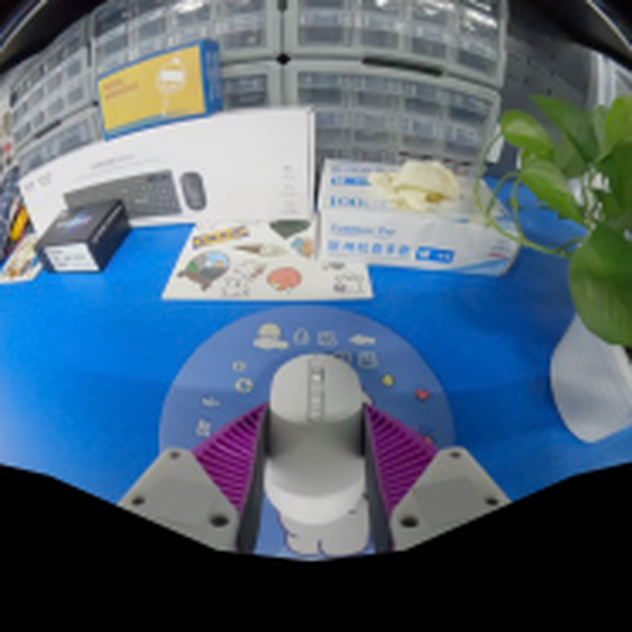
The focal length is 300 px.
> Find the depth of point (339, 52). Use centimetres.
The camera is 23.0 cm from point (339, 52).
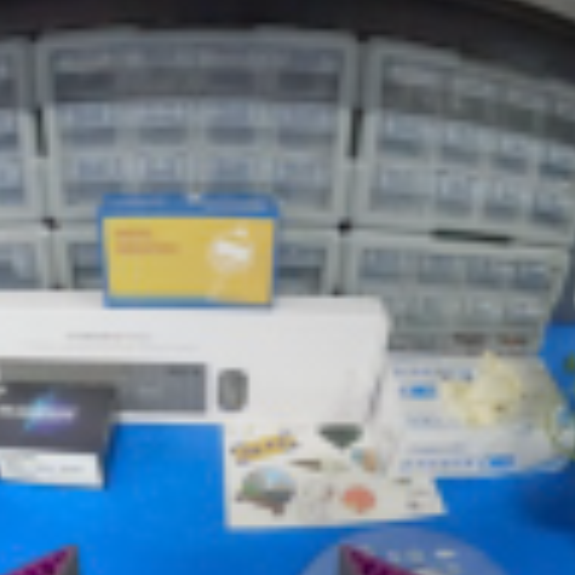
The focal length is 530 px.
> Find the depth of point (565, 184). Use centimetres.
The camera is 51.7 cm from point (565, 184).
